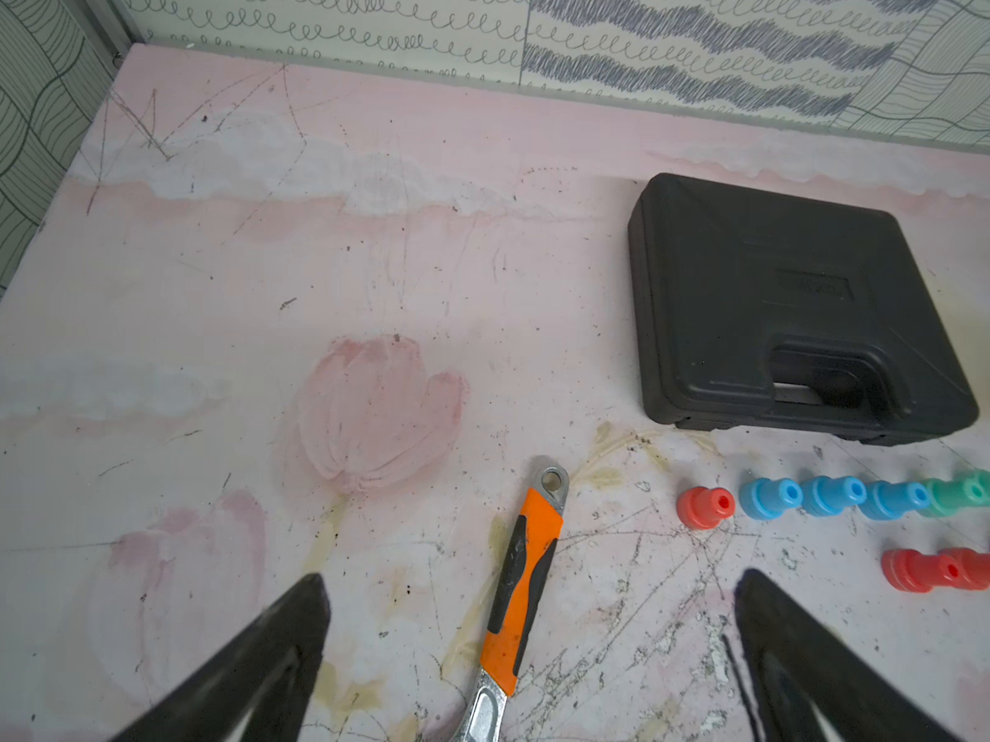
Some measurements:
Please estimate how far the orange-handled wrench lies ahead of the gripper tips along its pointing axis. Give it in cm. 12.8
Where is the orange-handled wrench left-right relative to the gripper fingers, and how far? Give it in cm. right 0.4
